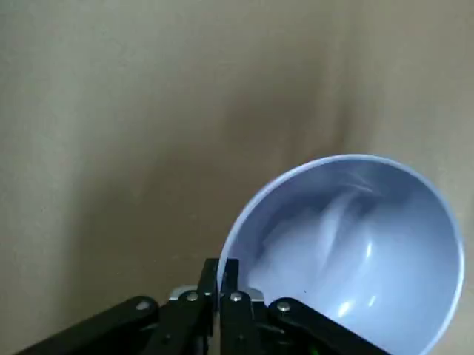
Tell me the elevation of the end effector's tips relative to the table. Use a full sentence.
The tool tip's height over the table is 1.5 inches.
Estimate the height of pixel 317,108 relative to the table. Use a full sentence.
Pixel 317,108 is 0.0 inches above the table.
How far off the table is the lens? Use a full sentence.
The lens's height over the table is 7.3 inches.
